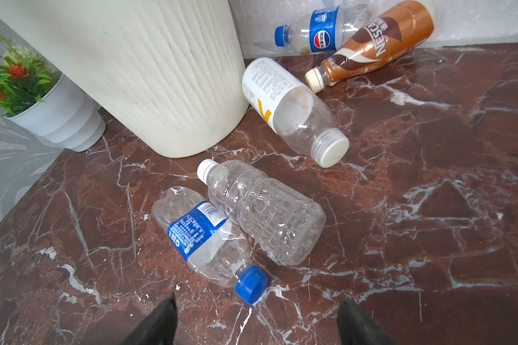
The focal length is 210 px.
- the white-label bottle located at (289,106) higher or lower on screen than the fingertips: higher
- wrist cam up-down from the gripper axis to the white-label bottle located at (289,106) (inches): 2.2 up
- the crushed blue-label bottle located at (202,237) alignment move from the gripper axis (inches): 2.1 left, 2.4 down
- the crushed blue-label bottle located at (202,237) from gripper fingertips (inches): 5.8
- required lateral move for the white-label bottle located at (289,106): right
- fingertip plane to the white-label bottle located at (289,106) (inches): 8.2
